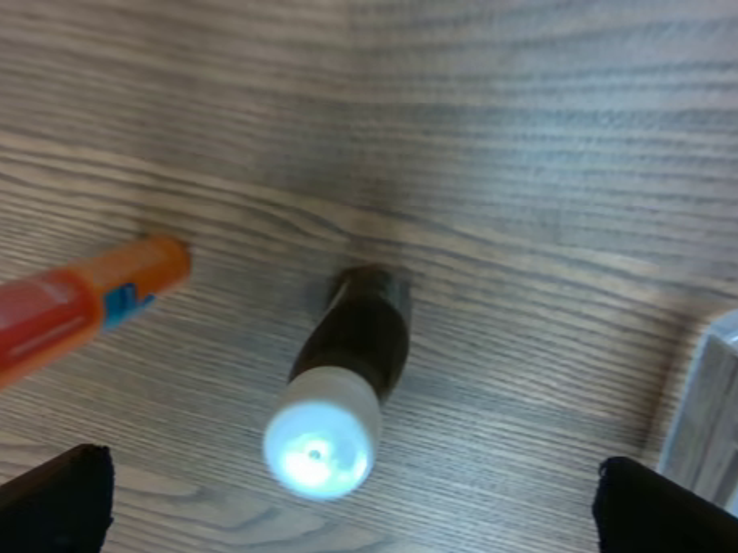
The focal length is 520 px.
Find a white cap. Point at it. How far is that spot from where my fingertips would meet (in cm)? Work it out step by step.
Where the fingertips would meet: at (346, 475), depth ≈ 9.5 cm
White cap: at (323, 426), depth ≈ 12.8 cm
Forward = object depth − fingertip depth = 12.8 − 9.5 = 3.3 cm
Right of the fingertips ≈ -0.6 cm
Down from the fingertips ≈ 0.0 cm
Total distance = √(forward² + right² + down²) = √(3.3² + (-0.6)² + 0.0²) = 3.4 cm
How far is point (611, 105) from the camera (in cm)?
20.1
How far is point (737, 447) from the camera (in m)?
0.17
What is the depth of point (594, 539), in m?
0.25
